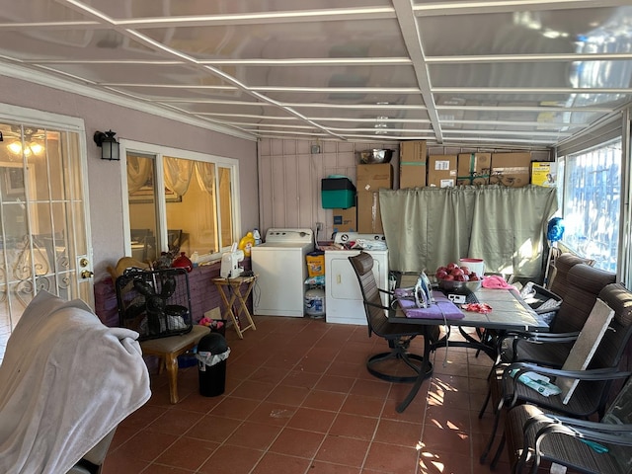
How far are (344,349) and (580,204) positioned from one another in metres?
2.82

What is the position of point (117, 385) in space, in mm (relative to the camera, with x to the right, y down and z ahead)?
(-763, 570, 1629)

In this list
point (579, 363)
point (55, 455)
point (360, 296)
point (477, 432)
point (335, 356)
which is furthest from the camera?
point (360, 296)

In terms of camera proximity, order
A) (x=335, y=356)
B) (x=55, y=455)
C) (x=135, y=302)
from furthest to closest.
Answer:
(x=335, y=356) > (x=135, y=302) > (x=55, y=455)

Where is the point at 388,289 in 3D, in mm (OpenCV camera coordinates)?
(902, 657, 5277)

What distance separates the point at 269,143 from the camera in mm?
6137

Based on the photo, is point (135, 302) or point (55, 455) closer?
point (55, 455)

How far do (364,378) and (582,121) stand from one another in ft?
9.09

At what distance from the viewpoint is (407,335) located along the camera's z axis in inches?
135

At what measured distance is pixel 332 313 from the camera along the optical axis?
17.5 feet

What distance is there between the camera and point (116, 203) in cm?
363

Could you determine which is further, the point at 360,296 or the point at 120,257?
the point at 360,296

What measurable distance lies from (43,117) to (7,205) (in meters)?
0.67

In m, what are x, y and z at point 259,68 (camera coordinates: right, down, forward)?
(-0.32, -0.94, 2.37)

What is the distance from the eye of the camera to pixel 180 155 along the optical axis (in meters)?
4.47

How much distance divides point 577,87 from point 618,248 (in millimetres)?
1211

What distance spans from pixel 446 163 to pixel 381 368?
271 centimetres

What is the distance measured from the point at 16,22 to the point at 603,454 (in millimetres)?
3182

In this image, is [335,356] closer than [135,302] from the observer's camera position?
No

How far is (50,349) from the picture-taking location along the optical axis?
1616 millimetres

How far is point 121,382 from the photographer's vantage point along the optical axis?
1.64 meters

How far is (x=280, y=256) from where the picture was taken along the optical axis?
18.0 feet

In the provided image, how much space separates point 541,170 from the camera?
4926mm
